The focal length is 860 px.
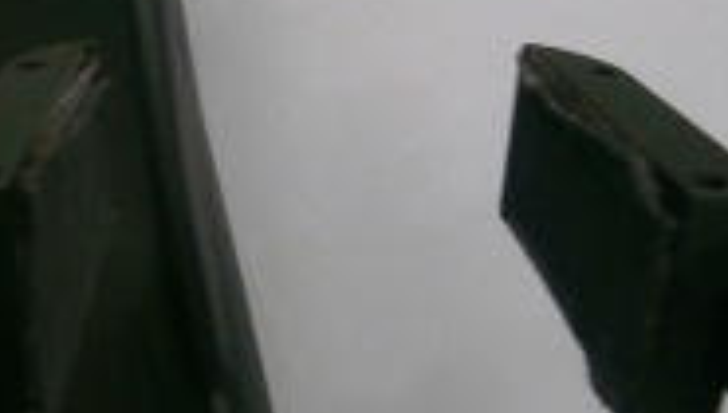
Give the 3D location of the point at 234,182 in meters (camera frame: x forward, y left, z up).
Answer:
(0.163, 0.025, 0.005)

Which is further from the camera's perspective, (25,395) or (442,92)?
(442,92)

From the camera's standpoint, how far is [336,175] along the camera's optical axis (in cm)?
16.8

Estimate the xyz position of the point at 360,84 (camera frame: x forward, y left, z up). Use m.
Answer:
(0.180, 0.001, 0.026)

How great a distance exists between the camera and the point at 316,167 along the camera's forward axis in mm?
168

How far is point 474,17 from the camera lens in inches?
7.63

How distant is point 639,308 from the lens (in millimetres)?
85

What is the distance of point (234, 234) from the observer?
0.158 metres

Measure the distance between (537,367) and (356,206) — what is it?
4.3 centimetres

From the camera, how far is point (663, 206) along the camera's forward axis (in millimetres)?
82

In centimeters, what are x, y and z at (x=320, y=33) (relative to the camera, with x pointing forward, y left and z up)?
(18.5, 1.0, 3.8)

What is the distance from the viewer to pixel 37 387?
75mm

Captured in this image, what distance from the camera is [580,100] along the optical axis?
0.096 m

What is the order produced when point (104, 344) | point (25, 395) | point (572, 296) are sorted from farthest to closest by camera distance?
point (104, 344) → point (572, 296) → point (25, 395)

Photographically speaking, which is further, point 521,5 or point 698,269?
point 521,5

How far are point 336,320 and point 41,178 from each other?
0.087m

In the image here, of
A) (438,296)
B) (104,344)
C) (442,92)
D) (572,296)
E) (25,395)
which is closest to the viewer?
(25,395)

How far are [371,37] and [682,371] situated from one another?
117 mm

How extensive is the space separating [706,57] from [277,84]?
9.7cm

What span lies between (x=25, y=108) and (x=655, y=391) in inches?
2.62

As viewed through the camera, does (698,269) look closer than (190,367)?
Yes

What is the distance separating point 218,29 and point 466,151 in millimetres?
58

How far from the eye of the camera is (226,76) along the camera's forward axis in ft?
0.573
